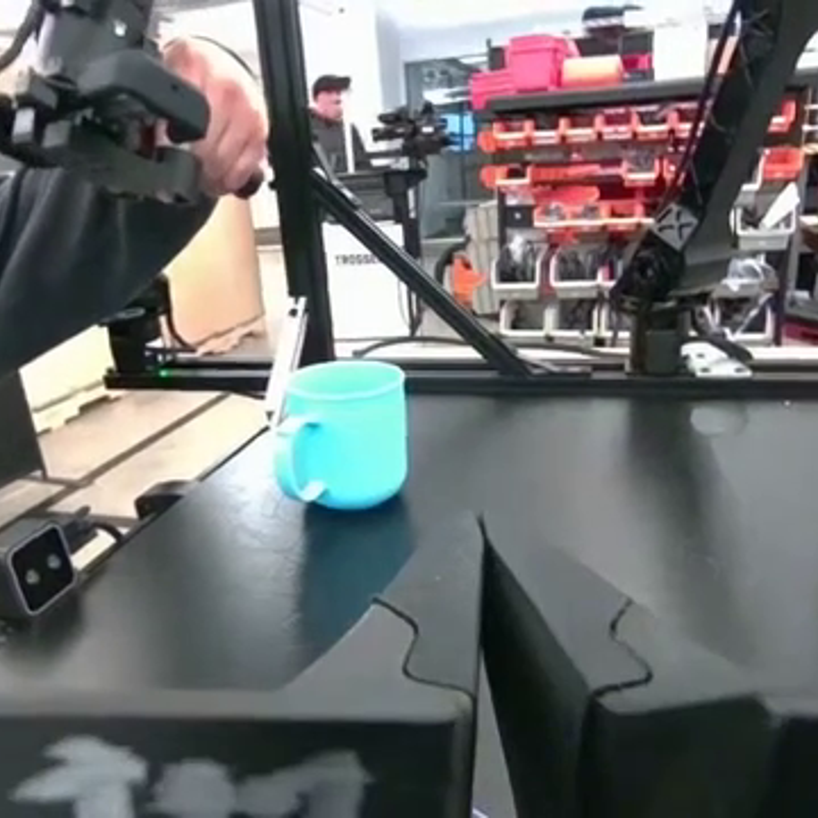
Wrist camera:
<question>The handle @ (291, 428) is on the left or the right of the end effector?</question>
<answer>Left</answer>
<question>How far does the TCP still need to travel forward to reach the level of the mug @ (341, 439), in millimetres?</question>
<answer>Approximately 372 millimetres</answer>
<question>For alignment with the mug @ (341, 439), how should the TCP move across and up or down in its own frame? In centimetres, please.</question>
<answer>Left 5 centimetres, then down 14 centimetres</answer>
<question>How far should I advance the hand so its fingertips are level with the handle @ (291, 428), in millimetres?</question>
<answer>Approximately 368 millimetres</answer>
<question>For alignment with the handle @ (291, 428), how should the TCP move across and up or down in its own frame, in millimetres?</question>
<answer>Left 87 millimetres, then down 128 millimetres</answer>
